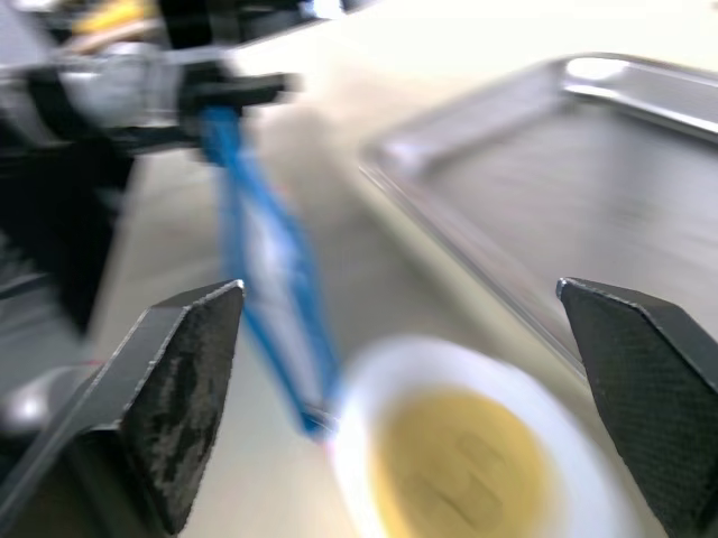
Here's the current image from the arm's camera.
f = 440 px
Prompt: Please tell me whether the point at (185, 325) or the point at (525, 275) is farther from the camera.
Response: Looks like the point at (525, 275).

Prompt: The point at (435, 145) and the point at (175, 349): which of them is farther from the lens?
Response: I'd go with the point at (435, 145).

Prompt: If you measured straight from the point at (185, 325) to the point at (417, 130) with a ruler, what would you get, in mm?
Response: Around 269 millimeters, point to point.

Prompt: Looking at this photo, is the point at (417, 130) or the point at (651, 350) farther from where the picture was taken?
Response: The point at (417, 130) is farther.

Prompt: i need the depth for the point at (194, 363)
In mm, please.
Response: 72 millimeters.

